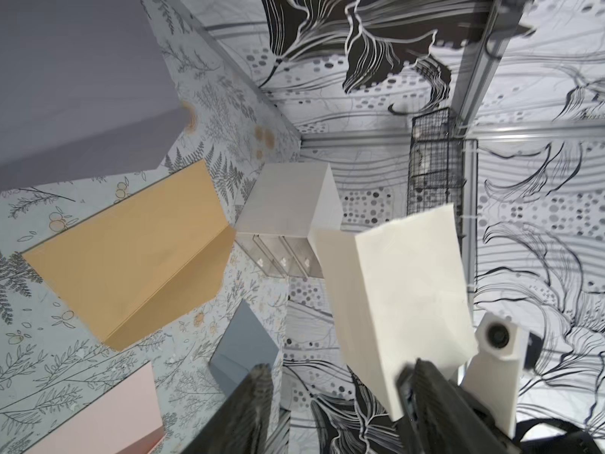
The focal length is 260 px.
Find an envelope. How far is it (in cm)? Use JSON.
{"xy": [136, 265], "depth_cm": 29.9}
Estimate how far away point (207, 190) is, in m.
0.398
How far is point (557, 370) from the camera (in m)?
0.560
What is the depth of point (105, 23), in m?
0.259
